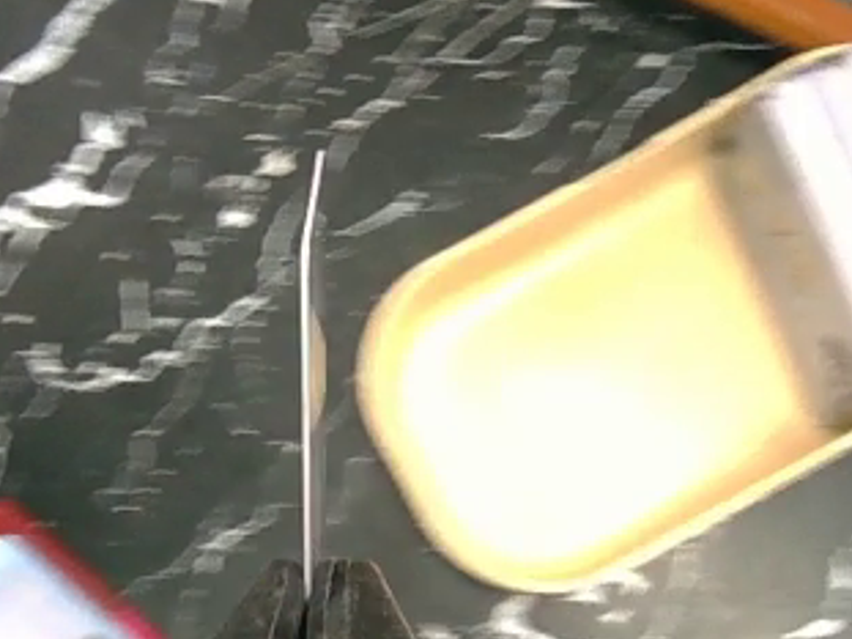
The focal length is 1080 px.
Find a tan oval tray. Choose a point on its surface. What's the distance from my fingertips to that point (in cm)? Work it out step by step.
Where the fingertips would meet: pixel (312, 579), depth ≈ 14.9 cm
Tan oval tray: pixel (579, 393), depth ≈ 33.8 cm
Ahead = object depth - fingertip depth = 33.8 - 14.9 = 18.9 cm
Right of the fingertips ≈ 7.3 cm
Down from the fingertips ≈ -3.7 cm
Distance = √(ahead² + right² + down²) = √(18.9² + 7.3² + (-3.7)²) = 20.6 cm
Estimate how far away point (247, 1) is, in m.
0.372
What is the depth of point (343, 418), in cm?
35.1
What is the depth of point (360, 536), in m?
0.346
